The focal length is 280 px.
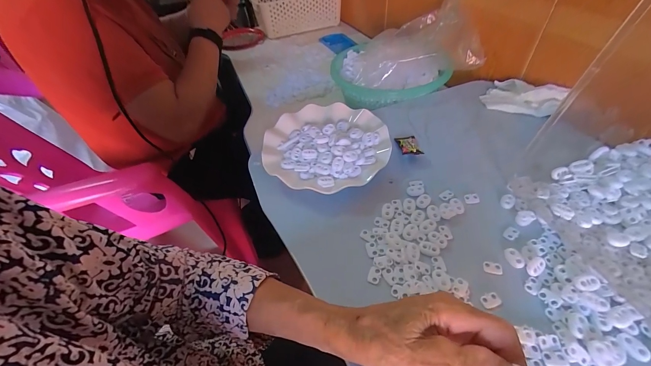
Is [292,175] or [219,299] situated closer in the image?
[219,299]

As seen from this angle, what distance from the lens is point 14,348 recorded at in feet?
0.51

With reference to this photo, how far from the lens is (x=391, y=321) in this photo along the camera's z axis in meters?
0.20

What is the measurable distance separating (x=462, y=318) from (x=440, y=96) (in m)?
0.43

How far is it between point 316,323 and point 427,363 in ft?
0.28

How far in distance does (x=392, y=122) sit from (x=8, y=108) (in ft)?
4.45

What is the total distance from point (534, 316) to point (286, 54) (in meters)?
0.95

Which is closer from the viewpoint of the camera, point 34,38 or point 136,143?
point 34,38

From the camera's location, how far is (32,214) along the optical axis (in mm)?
191

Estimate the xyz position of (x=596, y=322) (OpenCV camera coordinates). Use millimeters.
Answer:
(245, 126, 254)

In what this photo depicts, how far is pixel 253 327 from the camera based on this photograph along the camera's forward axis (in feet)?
0.89

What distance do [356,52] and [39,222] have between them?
0.61 m

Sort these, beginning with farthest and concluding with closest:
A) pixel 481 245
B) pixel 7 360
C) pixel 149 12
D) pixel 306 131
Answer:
pixel 149 12 > pixel 306 131 > pixel 481 245 > pixel 7 360

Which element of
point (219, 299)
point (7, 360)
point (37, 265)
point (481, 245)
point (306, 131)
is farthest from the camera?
point (306, 131)

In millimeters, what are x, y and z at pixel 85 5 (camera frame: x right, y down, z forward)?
(-398, -295, 466)

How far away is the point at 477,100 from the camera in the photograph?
495mm

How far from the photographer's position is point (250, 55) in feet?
3.11

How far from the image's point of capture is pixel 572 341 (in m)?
0.24

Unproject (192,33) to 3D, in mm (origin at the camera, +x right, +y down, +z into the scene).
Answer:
(-288, -326, 612)

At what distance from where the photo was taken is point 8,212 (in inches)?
7.27

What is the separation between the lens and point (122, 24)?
0.54 meters

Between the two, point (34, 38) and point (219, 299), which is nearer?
point (219, 299)

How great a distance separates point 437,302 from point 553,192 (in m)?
0.24
